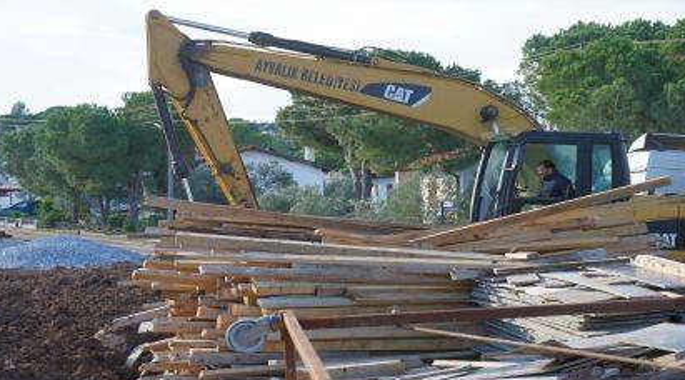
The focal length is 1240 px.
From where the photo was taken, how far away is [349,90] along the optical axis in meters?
13.9

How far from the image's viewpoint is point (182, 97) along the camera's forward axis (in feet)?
45.6

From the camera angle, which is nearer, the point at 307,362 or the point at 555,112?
the point at 307,362

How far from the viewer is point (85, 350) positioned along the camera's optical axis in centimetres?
1237

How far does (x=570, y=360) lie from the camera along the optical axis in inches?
272

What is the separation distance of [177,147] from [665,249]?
17.7 feet

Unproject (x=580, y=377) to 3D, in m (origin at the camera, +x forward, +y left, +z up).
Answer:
(6.49, -1.23, -0.97)

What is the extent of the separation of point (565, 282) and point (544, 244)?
155 centimetres

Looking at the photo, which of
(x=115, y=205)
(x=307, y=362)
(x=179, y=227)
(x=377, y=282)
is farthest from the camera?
(x=115, y=205)

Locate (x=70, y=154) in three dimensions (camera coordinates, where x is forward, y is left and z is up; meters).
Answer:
(49.88, 11.07, 1.46)

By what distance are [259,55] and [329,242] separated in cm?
343

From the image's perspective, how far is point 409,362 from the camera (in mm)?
8625

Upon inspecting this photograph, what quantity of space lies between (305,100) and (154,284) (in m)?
37.6

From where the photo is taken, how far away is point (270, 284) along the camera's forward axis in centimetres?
904

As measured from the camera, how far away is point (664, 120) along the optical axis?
35.1m

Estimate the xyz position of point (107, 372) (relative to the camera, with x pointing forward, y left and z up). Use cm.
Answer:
(1178, 225, -175)

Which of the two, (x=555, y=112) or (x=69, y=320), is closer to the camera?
(x=69, y=320)

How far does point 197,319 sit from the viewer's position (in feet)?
33.2

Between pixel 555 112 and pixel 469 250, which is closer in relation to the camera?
pixel 469 250

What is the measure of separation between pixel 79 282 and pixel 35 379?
5.55m

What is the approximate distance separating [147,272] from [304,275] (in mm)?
1993

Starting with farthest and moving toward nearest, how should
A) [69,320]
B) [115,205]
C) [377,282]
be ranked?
[115,205] → [69,320] → [377,282]

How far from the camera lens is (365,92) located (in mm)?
13961
